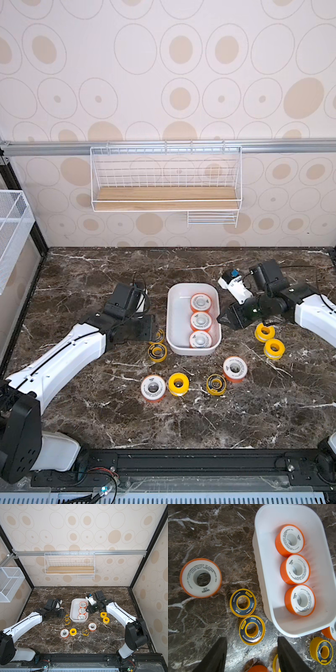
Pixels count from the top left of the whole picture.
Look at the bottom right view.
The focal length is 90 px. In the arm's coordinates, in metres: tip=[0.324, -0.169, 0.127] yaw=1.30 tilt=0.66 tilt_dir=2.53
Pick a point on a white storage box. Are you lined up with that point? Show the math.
White storage box: at (264, 573)
Going straight down, the gripper lands at: (238, 620)
Offset right in the picture ≈ 0.037 m
Offset up in the picture ≈ 0.083 m
Picture right, in the arm's axes = (cos(yaw), sin(yaw)) = (cos(1.30), sin(1.30)) = (0.267, 0.964)
Picture up, in the arm's axes = (-sin(yaw), cos(yaw)) = (-0.964, 0.267)
Move = offset right · picture right + offset up · picture up = 0.037 · (0.267, 0.964) + 0.083 · (-0.964, 0.267) = (-0.070, 0.058) m
Goal = tip + move = (0.324, -0.169) + (-0.070, 0.058) = (0.254, -0.111) m
Length of the move = √((-0.070)² + 0.058²) = 0.091 m
Lined up (within 0.02 m)? 0.091 ≥ 0.02, so no
